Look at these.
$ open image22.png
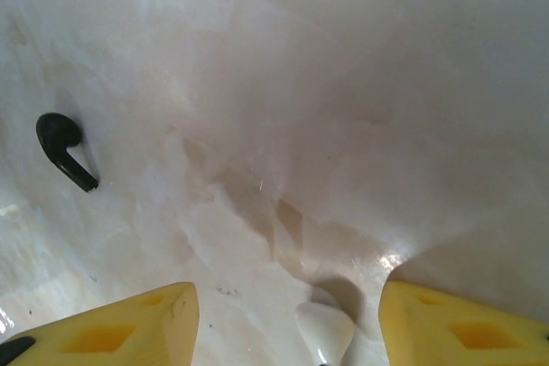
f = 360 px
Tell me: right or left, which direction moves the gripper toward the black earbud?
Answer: left
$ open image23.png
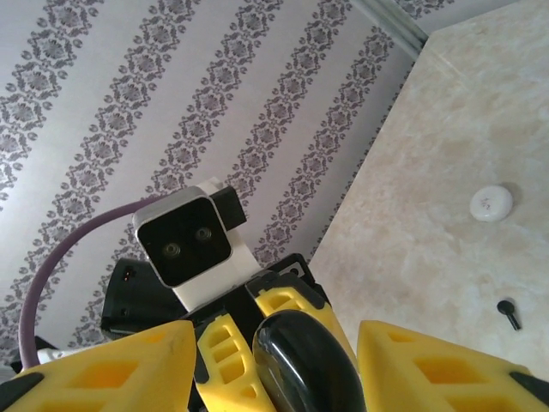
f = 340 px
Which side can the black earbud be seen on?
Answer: right
